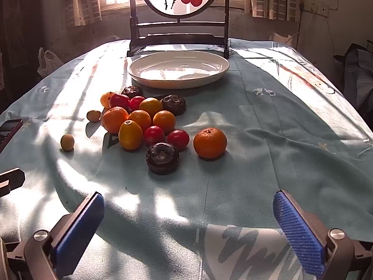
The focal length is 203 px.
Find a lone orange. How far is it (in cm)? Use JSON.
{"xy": [209, 142], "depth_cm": 25.9}
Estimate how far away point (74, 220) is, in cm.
7.6
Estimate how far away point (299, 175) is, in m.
0.230
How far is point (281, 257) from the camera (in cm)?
14.6
